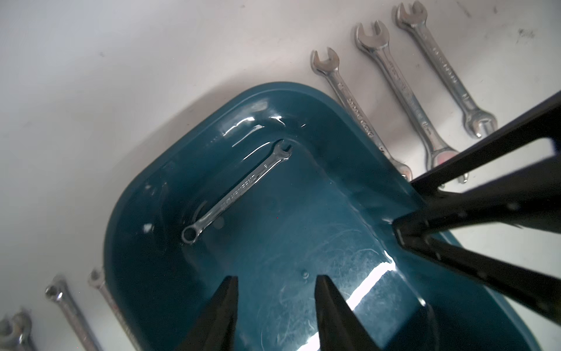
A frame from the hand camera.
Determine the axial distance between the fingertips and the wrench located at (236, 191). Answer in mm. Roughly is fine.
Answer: 85 millimetres.
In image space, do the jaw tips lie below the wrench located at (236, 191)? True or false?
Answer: True.
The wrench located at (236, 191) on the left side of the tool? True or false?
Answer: True.
